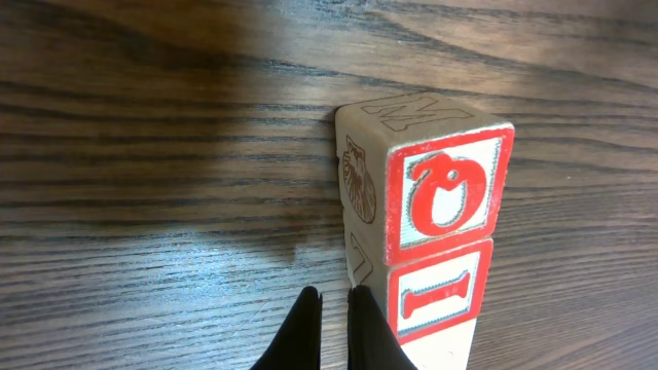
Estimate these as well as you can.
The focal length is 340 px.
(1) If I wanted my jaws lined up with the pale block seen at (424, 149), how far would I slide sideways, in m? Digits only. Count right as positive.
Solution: 0.019
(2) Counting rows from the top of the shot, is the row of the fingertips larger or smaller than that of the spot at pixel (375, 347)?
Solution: smaller
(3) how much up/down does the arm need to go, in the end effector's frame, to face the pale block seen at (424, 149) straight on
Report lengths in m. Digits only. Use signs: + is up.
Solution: 0.050
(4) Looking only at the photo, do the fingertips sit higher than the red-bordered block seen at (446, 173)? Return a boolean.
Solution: false
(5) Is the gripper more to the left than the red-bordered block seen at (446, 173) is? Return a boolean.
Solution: true
